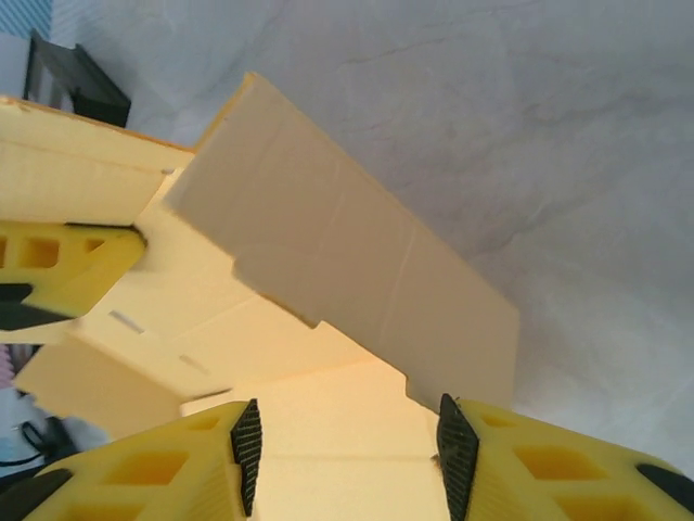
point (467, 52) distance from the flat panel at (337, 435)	0.17 m
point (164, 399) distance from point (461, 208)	0.23 m
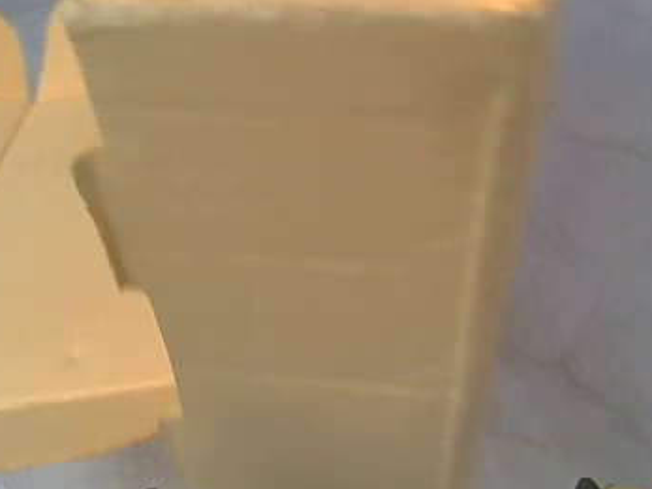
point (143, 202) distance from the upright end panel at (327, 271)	0.02 m
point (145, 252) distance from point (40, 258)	0.14 m
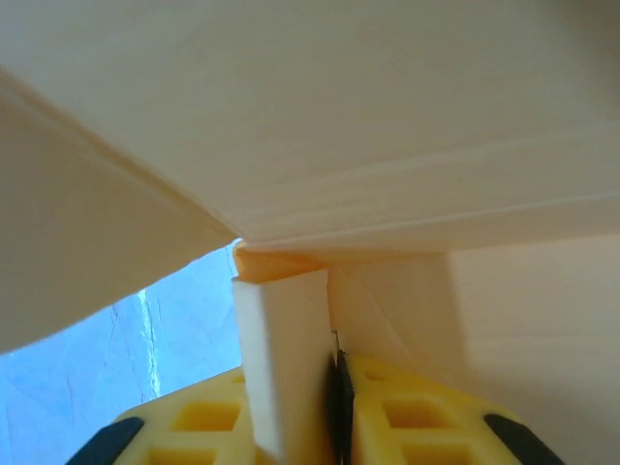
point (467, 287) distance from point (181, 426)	0.06 m
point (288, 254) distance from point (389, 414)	0.03 m
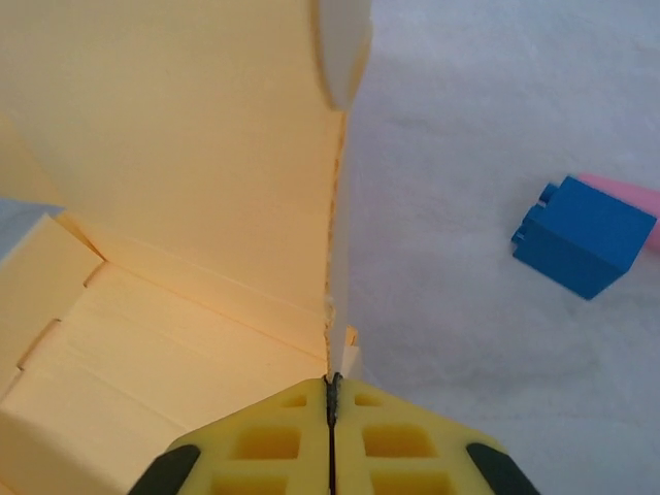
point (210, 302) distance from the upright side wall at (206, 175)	0.09 m
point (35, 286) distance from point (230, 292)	0.09 m
